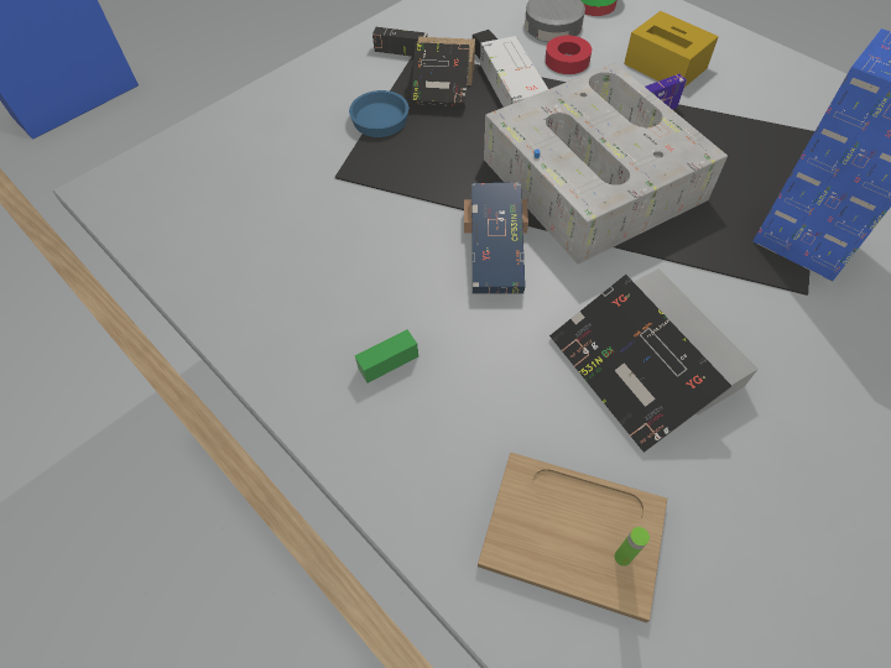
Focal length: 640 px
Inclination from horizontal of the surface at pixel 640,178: 0 degrees
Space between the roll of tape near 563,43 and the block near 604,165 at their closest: 0.085 m
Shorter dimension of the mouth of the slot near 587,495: 0.027 m
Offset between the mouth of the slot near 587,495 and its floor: 0.004 m
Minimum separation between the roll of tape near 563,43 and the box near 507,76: 0.039 m
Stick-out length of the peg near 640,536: 0.061 m
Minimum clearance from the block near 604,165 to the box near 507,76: 0.028 m
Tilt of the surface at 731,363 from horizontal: 0 degrees
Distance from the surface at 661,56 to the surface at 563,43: 0.137 m
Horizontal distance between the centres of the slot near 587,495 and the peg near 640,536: 0.057 m
